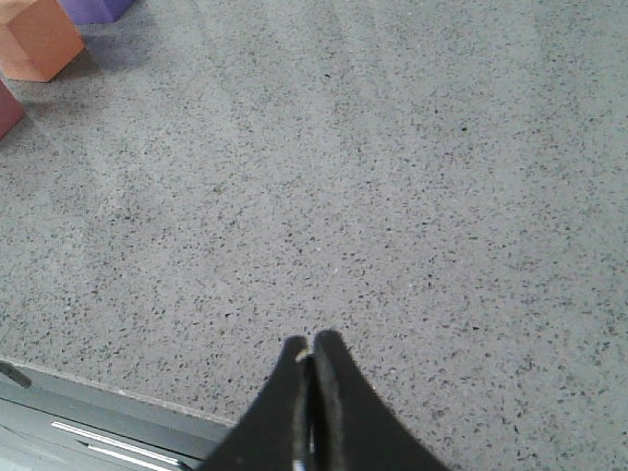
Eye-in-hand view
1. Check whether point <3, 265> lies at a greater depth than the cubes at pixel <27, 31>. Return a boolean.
false
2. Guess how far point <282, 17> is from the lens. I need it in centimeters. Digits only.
49.5
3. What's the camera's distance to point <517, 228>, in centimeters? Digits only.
29.1
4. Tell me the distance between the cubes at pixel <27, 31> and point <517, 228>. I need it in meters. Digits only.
0.455
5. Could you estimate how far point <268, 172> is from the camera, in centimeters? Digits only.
36.5
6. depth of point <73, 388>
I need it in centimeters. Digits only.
30.2
